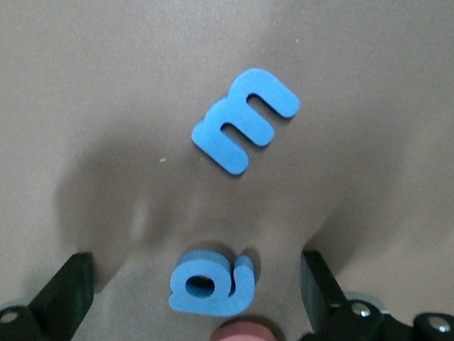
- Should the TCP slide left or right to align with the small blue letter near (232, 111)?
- right
